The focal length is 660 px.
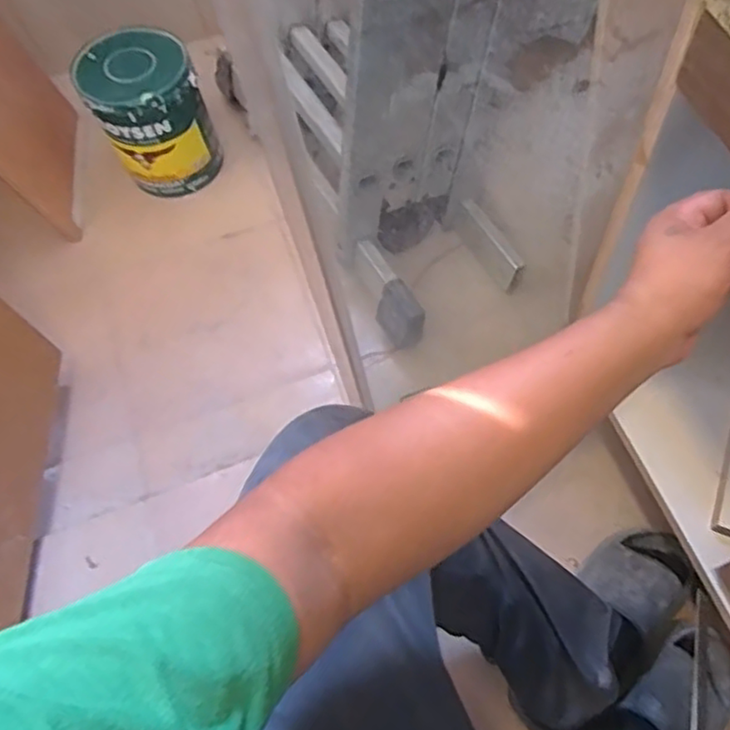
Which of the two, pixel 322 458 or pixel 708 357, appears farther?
pixel 708 357

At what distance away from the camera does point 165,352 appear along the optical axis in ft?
3.725

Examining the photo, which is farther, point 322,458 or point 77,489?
point 77,489

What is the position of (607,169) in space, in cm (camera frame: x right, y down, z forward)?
(23.2, -18.5, 59.7)

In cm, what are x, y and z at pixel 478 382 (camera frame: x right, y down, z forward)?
(7.0, 1.0, 38.4)

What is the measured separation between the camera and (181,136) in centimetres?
115.6

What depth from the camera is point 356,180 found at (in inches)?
35.82

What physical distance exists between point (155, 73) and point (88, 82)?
0.329 ft

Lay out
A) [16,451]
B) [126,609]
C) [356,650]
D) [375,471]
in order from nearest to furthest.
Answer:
[126,609]
[375,471]
[356,650]
[16,451]

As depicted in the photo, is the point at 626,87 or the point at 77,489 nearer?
the point at 626,87

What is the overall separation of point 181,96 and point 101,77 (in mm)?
122

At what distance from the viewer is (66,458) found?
1.057 m

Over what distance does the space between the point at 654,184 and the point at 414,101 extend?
0.390 meters

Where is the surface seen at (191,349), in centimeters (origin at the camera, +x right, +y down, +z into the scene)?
(-27.4, -2.6, 112.4)

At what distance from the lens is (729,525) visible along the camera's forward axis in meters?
0.681

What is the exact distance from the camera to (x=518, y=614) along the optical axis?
62.6 cm

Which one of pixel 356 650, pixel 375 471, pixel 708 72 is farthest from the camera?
pixel 356 650

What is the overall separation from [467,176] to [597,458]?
482mm

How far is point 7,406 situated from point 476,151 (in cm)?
74.7

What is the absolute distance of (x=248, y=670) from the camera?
273 millimetres

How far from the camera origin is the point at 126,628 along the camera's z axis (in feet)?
0.870

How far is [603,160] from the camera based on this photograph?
0.589 meters

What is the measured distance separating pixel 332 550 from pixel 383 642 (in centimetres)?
17.0
